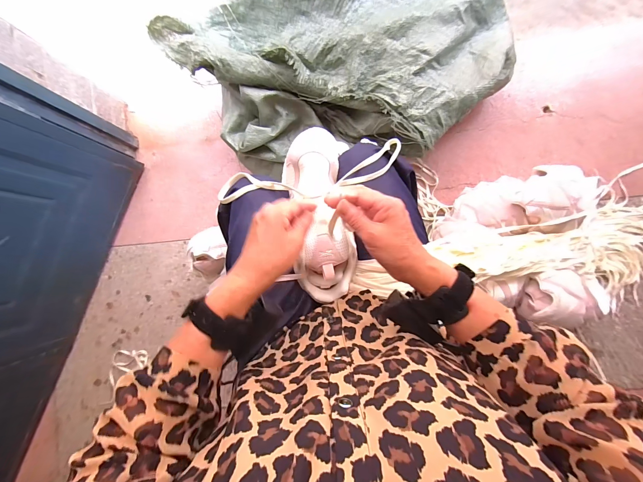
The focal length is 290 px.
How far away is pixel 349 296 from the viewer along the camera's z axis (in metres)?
0.403

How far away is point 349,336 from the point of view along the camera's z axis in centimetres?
34.1

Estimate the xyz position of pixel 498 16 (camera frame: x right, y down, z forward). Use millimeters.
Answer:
(456, -577, 735)

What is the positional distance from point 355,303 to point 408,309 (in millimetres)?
92

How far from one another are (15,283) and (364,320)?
33.76 inches

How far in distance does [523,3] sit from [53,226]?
152.8 cm

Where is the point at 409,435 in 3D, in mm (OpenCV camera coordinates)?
(58, 126, 186)

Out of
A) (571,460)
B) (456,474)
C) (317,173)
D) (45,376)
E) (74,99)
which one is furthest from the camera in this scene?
(45,376)

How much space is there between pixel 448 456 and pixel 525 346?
0.139 metres

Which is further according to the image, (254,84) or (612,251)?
(612,251)

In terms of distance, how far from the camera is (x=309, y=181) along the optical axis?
0.440 m

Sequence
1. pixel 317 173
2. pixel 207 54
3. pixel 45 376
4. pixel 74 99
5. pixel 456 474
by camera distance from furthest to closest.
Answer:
pixel 45 376, pixel 74 99, pixel 207 54, pixel 317 173, pixel 456 474

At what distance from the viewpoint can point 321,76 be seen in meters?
0.676

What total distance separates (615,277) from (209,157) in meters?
1.269

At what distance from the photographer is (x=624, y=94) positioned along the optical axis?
33.08 inches

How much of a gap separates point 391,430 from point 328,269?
0.794 ft

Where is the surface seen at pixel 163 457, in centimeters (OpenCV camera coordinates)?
(-13.1, 18.0, 23.8)

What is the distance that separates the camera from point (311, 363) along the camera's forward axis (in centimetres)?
31.4

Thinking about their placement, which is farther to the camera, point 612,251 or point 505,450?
point 612,251

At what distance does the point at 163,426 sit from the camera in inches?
9.60

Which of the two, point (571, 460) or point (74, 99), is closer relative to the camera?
point (571, 460)

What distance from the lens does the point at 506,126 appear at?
86.0 centimetres

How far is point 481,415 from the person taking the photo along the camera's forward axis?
20.7 centimetres
